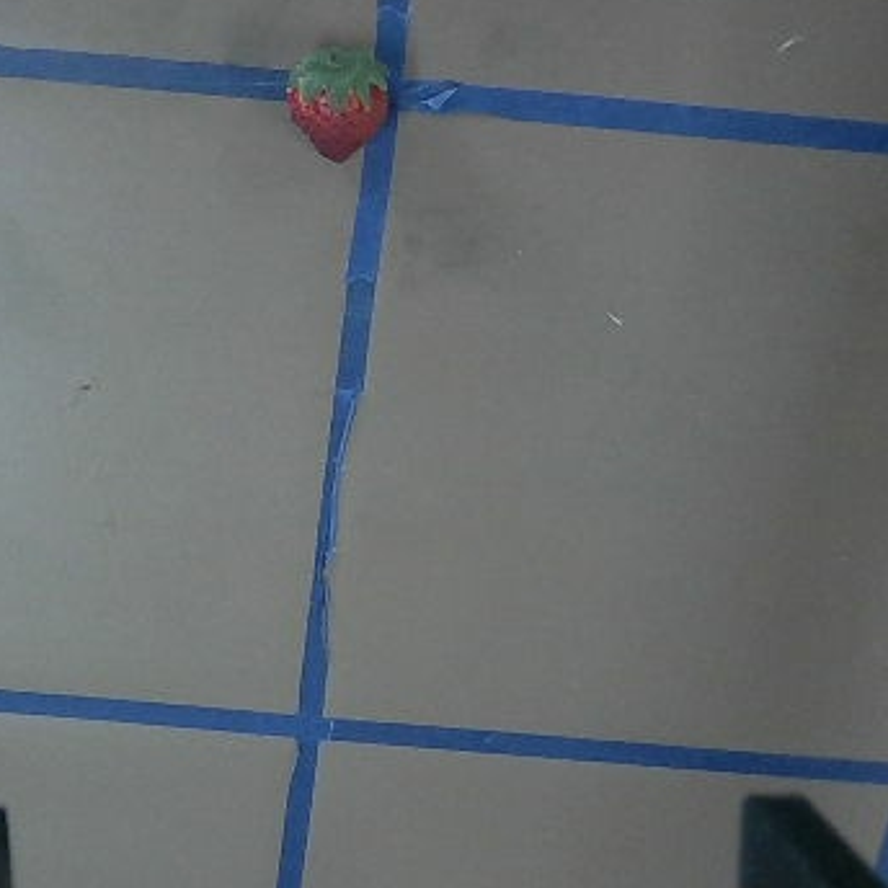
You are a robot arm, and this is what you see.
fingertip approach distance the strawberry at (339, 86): 21.5 centimeters
